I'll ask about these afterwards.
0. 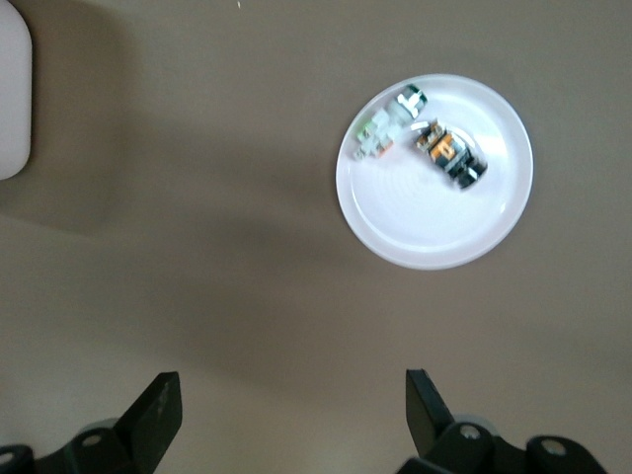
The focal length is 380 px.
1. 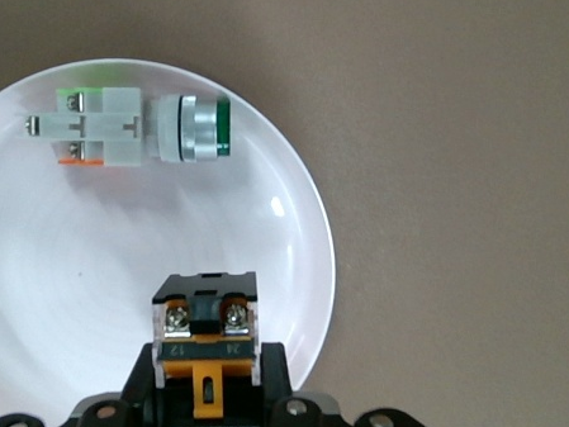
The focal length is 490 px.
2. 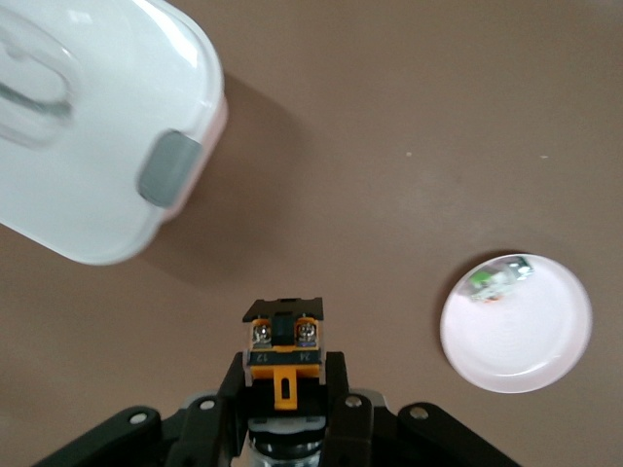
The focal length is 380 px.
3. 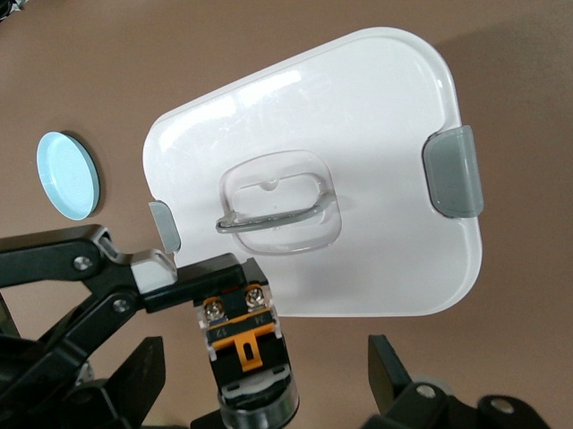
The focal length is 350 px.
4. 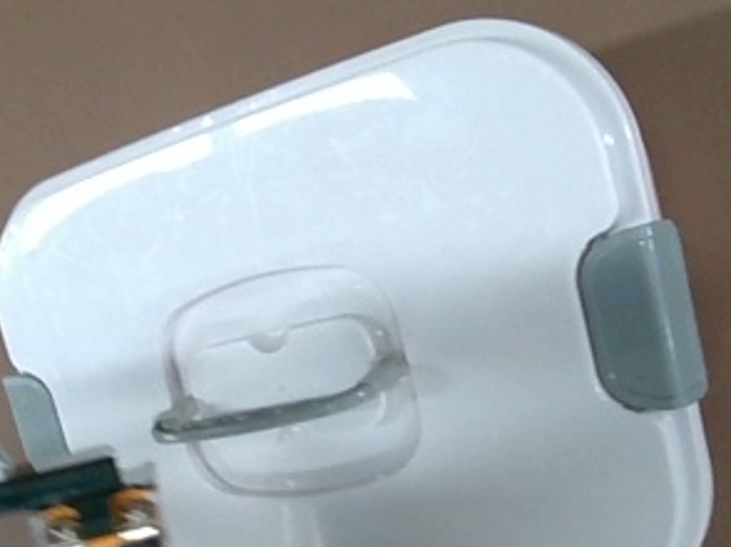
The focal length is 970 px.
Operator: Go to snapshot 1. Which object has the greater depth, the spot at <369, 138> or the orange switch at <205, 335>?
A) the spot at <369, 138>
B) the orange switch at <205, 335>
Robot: A
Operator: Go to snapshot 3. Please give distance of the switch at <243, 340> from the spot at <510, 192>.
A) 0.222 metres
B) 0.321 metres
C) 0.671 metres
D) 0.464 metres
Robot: B
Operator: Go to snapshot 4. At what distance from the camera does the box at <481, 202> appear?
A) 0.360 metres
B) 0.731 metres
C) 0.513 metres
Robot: A
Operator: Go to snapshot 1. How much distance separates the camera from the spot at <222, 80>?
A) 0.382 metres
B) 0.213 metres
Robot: B
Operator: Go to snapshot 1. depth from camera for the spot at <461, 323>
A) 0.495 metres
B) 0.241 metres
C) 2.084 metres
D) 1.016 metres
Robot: B
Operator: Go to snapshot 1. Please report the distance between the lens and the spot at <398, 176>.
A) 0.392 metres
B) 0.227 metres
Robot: B
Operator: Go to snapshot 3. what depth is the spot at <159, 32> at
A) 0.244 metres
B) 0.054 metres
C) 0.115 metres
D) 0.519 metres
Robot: D
